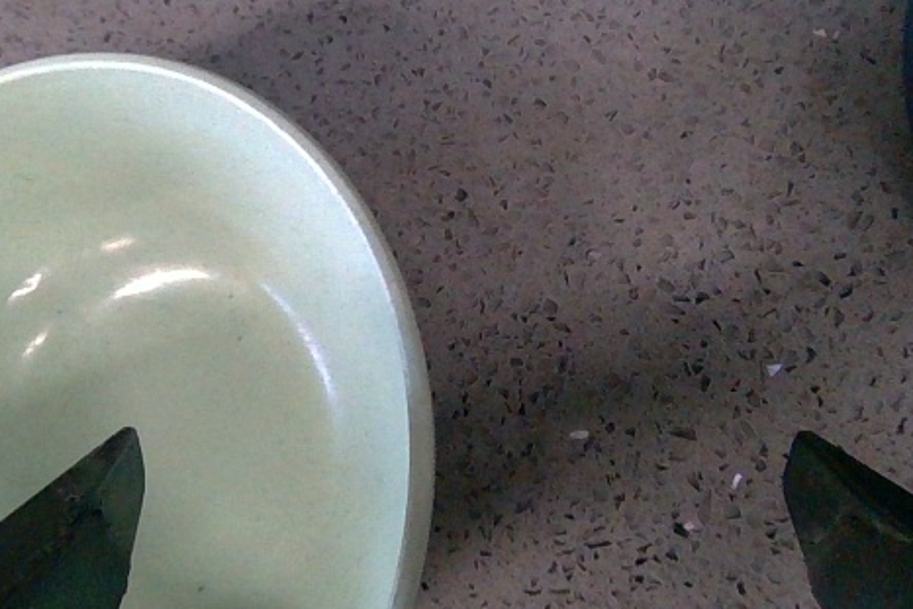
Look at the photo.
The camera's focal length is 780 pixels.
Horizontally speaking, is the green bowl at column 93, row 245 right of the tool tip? No
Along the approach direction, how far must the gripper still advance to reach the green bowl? 6.2 cm
